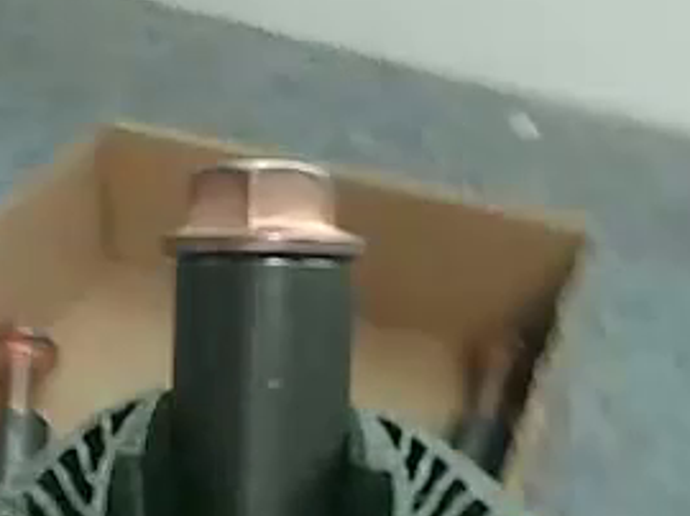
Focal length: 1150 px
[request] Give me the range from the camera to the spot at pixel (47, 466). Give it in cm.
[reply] 10.9 centimetres
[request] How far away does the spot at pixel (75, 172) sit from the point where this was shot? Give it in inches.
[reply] 13.3 inches
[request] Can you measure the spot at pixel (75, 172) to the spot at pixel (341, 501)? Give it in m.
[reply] 0.239 metres
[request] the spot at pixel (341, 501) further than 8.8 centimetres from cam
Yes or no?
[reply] yes
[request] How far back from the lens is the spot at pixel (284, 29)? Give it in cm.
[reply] 53.7 centimetres
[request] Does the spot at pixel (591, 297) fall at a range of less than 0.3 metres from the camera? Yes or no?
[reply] no
